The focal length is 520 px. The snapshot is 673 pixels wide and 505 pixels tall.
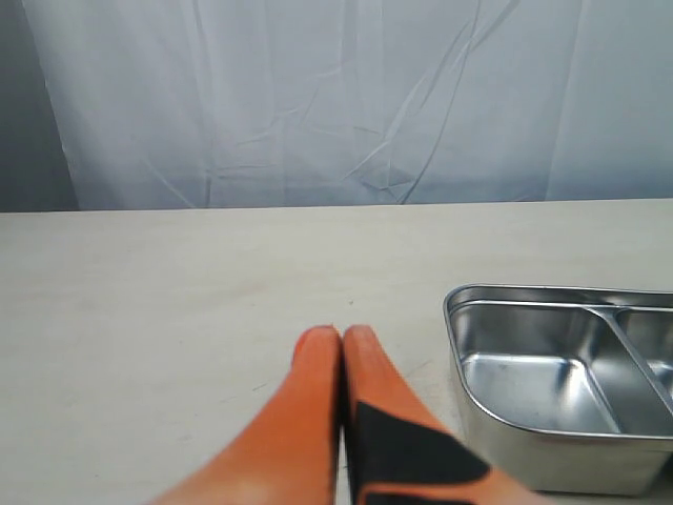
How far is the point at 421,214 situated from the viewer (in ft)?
2.292

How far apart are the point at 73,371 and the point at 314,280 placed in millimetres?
234

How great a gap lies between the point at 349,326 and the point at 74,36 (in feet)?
1.681

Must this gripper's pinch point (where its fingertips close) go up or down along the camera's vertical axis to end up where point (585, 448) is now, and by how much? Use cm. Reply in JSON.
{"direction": "down", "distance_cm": 9.2}

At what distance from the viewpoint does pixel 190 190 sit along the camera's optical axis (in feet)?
2.498

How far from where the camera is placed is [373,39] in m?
0.684

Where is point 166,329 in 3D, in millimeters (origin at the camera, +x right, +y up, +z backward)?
(-150, -89, -463)

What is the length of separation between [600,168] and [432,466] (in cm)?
83.7

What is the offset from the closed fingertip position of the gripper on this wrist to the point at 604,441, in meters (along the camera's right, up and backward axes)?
(0.148, -0.086, -0.171)

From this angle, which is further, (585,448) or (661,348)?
(661,348)

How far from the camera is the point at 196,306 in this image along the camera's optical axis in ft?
1.625

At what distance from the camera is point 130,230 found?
638mm

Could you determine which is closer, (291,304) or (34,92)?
(291,304)

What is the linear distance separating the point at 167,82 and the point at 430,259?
41.4 centimetres

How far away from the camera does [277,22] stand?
665 mm

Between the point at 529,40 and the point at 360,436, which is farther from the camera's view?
the point at 529,40

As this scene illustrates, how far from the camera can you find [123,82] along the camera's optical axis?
686 mm

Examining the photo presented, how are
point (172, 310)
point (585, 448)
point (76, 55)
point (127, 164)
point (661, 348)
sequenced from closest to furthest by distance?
point (585, 448) → point (661, 348) → point (172, 310) → point (76, 55) → point (127, 164)

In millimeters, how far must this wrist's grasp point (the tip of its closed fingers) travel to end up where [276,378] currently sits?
306

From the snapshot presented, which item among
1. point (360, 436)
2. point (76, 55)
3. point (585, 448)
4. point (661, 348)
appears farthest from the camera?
point (76, 55)

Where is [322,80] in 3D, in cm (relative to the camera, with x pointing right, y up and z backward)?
(-1.7, 20.2, -70.3)

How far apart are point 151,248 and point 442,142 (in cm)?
42.8

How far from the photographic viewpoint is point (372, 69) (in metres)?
0.702

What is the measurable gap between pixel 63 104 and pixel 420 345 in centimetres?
56.4

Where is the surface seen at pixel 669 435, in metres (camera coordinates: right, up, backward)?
(0.203, -0.125, -0.317)

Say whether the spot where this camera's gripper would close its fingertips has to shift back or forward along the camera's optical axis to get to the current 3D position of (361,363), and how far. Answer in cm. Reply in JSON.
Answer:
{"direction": "back", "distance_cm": 2.4}

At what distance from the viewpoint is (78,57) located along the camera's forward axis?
0.668 meters
